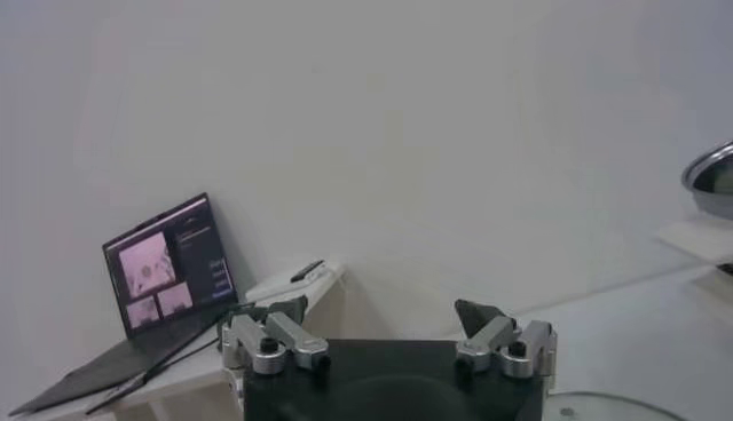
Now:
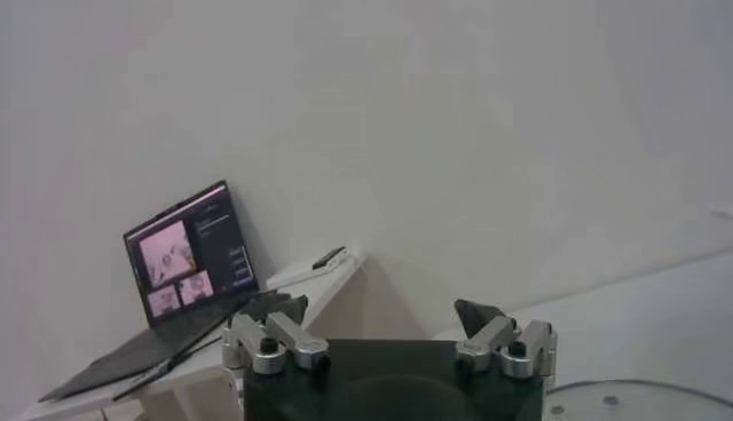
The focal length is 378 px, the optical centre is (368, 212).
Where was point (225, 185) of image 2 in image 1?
[206, 198]
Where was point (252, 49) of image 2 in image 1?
[236, 67]
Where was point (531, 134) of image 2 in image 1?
[502, 156]
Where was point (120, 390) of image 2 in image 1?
[94, 404]
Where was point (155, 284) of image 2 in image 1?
[133, 295]
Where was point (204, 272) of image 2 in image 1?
[184, 284]
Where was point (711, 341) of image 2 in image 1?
[659, 355]
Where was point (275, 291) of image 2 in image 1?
[253, 303]
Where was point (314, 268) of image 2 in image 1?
[292, 281]
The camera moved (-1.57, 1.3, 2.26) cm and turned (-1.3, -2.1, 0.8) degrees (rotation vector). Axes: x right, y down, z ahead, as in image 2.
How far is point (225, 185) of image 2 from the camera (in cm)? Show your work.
Same point in image 1: (206, 198)
Lens distortion: small
Without the rotation = (206, 198) rotated by (1.3, 2.1, -0.8) degrees = (222, 192)
Disparity in y = 192 - 185 = 7 px, too small to triangulate
Estimated depth ≈ 81.3 cm
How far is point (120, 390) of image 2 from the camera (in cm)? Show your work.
Same point in image 1: (94, 404)
Lens distortion: small
Without the rotation = (94, 404) rotated by (1.3, 2.1, -0.8) degrees = (120, 392)
Disparity in y = 392 - 390 = 2 px, too small to triangulate
Estimated depth ≈ 52.8 cm
